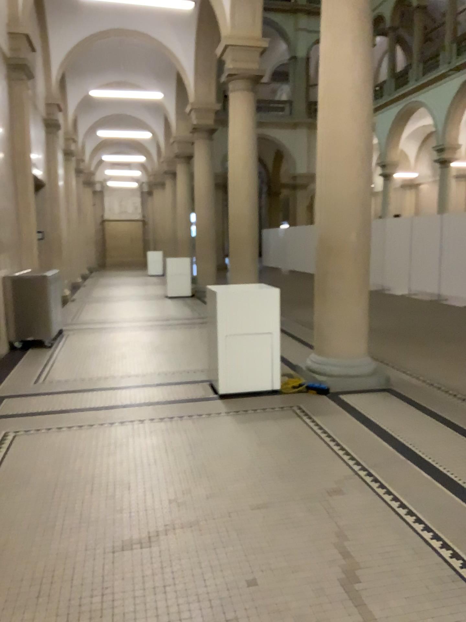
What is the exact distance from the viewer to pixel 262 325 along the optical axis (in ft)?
16.0

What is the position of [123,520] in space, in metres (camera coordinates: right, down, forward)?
(-0.58, 1.11, 2.75)

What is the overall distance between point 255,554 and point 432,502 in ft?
3.57

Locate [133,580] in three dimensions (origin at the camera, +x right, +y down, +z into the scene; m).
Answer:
(-0.44, 1.18, 2.27)

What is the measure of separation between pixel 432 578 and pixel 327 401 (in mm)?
2412

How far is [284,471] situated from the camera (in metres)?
3.30

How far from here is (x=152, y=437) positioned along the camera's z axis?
3873mm

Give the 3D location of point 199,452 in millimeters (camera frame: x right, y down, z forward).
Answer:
(-242, 987, 3609)

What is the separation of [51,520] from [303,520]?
4.37ft

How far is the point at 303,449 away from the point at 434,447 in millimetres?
907

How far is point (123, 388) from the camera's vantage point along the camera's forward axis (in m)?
4.93

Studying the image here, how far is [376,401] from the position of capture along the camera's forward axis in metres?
4.58

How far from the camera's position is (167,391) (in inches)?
193

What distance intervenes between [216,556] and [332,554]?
0.54 metres

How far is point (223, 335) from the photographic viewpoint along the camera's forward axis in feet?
15.7

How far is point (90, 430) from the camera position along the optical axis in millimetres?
4039

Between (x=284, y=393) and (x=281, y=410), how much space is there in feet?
1.51

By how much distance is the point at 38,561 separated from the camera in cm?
241
